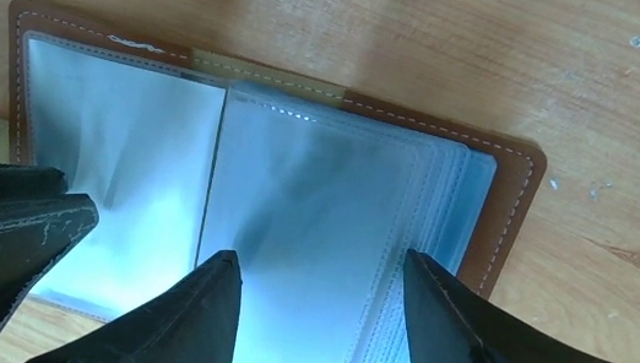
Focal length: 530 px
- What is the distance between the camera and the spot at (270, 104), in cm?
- ~14.7 cm.
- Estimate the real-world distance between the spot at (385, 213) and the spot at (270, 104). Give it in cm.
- ~4.5 cm.
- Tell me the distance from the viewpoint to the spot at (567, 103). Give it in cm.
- ~13.7 cm.
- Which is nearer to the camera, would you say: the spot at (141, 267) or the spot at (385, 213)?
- The spot at (385, 213).
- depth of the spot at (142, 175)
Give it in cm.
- ~16.3 cm.
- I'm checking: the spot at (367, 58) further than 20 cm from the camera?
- Nope.
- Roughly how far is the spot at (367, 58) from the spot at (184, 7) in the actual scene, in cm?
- ~5.3 cm.
